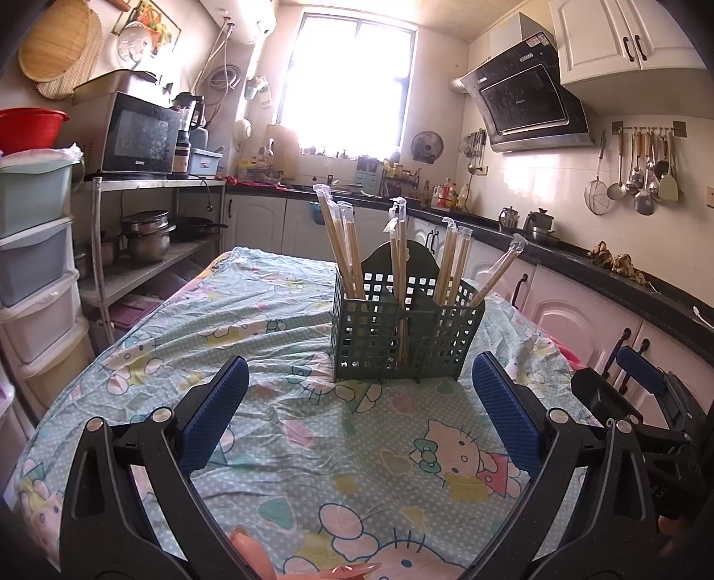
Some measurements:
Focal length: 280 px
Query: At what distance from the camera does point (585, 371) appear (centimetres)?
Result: approx. 10.6 cm
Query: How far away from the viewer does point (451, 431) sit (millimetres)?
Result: approx. 247 mm
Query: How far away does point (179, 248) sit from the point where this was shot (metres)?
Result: approx. 1.186 m
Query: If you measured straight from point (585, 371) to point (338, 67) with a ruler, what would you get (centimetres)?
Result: approx. 275.7 cm
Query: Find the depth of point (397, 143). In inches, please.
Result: approx. 87.2 in
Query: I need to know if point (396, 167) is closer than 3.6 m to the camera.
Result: yes
